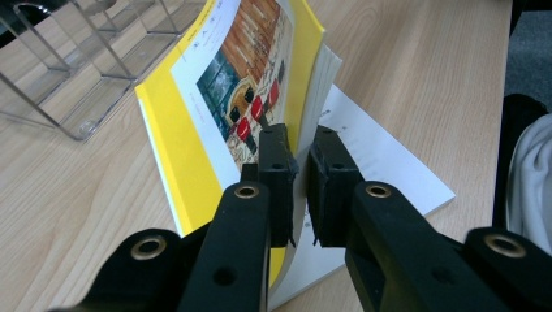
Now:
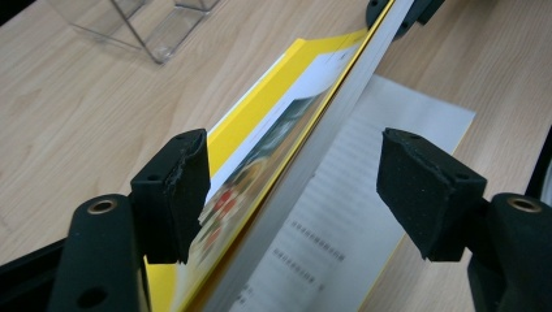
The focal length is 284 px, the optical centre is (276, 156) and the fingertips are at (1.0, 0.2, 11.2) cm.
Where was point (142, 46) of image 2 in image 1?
[58, 127]
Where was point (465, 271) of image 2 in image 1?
out of view
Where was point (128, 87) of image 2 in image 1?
[43, 172]
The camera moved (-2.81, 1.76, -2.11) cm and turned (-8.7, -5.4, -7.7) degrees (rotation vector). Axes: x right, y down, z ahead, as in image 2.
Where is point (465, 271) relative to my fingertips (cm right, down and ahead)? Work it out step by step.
Match in image 1: out of view, so can't triangulate
Depth ≈ 15.0 cm
Right of the camera ≈ 10.1 cm
Down from the camera ≈ 6.2 cm
From the fingertips = (right, down, depth) - fingertips = (10.1, 6.2, 15.0) - (1.0, 0.2, 11.2) = (9.1, 6.0, 3.8) cm
Between the fingers? no
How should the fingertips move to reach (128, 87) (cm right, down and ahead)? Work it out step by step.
Match in image 1: (43, 172)
Lens distortion: small
With the camera's turn undone = (43, 172) rotated by (8.7, 5.4, 7.7) degrees = (85, 101)
Disparity in x = 85 - 128 = -43 px
Pixels from centre = 85 - 276 = -191 px
Depth = (focal length * move right - pixels from centre * move ahead) / disparity = (284 * (-2.81) - (-191) * (-2.11)) / (-43) = (-798.04 - 403.01) / (-43) = -1201.05 / (-43) = 27.9 cm
Right of the camera ≈ -14.7 cm
Down from the camera ≈ -6.8 cm
From the fingertips = (right, down, depth) - fingertips = (-14.7, -6.8, 27.9) - (1.0, 0.2, 11.2) = (-15.7, -7.0, 16.7) cm
Between the fingers? no
